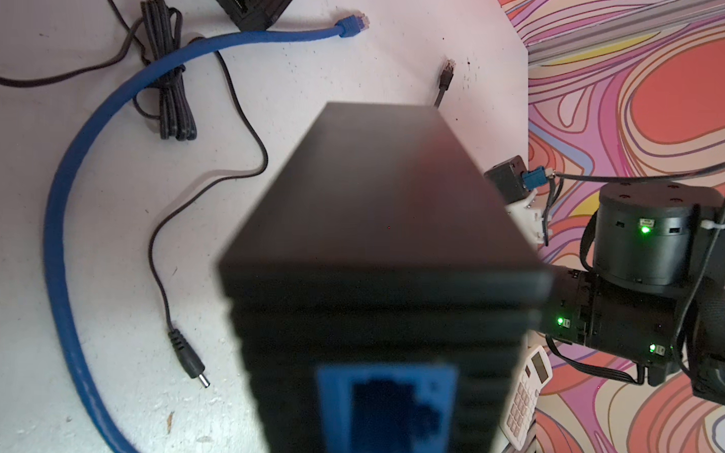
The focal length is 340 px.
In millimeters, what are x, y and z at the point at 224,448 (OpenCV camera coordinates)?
(-79, 120, 206)

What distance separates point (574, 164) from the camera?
69.1 centimetres

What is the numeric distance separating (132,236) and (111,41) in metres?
0.086

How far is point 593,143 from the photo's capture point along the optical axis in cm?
66.9

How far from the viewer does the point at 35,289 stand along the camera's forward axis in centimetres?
14.5

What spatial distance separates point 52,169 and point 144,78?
52mm

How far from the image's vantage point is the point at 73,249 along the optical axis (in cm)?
15.3

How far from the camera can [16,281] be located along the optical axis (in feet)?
0.461

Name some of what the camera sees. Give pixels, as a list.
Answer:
- blue port (388, 420)
- switch (388, 231)

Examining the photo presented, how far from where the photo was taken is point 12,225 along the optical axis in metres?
0.139

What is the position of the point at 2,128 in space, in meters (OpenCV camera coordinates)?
(-0.138, -0.036, 0.136)

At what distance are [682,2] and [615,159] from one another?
0.906ft

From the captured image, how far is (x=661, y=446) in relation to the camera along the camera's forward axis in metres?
0.576

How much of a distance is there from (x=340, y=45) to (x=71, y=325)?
9.49 inches

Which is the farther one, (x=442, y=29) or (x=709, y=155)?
(x=709, y=155)

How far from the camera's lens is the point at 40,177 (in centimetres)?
14.5

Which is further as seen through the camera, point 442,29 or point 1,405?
point 442,29

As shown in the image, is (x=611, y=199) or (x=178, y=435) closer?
(x=178, y=435)
